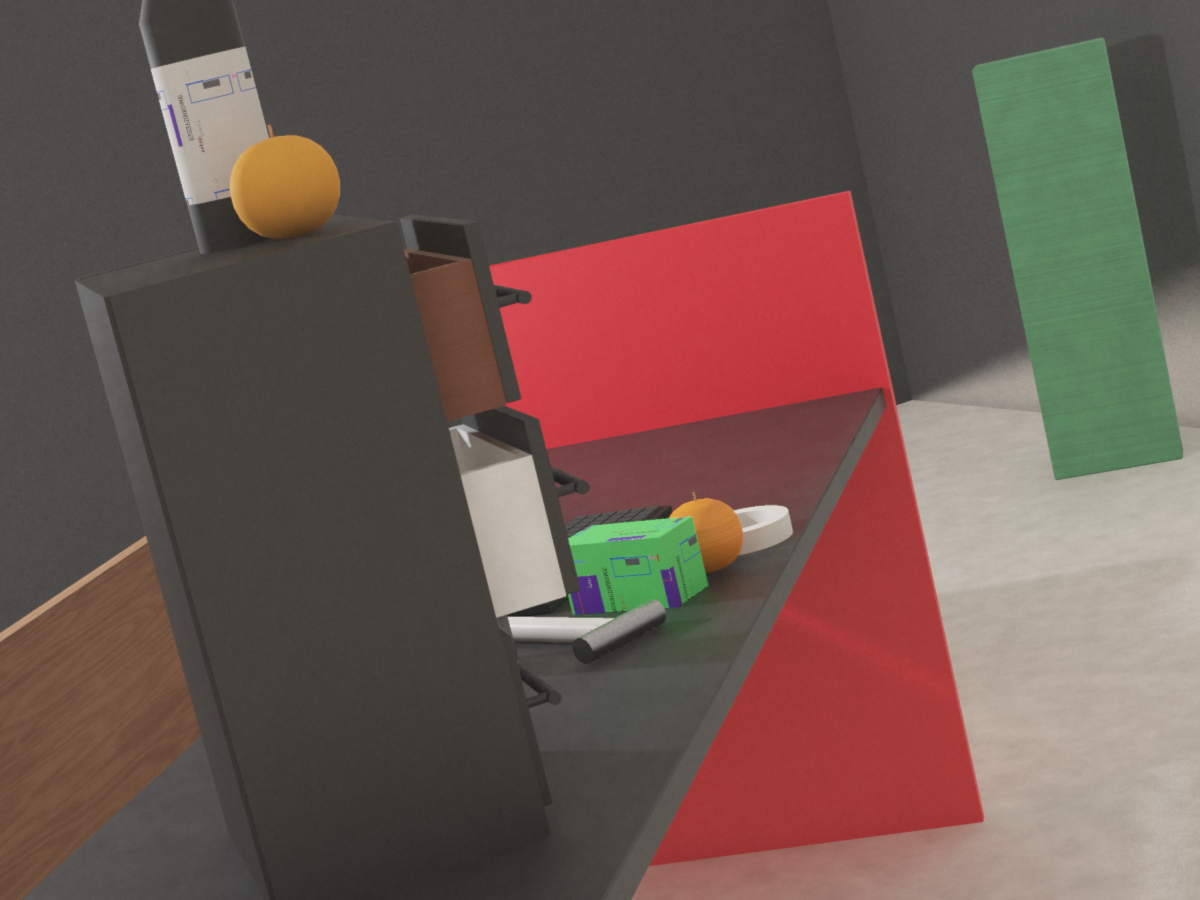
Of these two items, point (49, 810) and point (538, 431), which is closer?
point (538, 431)

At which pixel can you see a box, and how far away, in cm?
(636, 565), 241.7 cm

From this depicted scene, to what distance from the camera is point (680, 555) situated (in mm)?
2421

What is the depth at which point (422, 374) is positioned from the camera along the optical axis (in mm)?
1773

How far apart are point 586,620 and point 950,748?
1197 millimetres

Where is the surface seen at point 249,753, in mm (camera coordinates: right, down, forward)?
(-260, 225, 1768)

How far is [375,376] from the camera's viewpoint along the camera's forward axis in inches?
69.39

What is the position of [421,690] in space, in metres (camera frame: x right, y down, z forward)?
(-0.135, 0.182, 1.801)

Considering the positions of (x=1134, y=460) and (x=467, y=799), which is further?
(x=1134, y=460)

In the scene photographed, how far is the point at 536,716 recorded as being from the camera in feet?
7.072

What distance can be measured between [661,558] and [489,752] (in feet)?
1.995

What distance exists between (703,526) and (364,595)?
75.2 cm

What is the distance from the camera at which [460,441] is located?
203.2cm

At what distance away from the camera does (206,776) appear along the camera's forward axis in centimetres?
221.4

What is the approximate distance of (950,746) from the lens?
3394 millimetres

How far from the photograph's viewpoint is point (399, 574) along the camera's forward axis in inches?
70.29

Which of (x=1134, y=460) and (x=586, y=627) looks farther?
(x=1134, y=460)

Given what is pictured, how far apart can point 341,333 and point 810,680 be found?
1787 mm
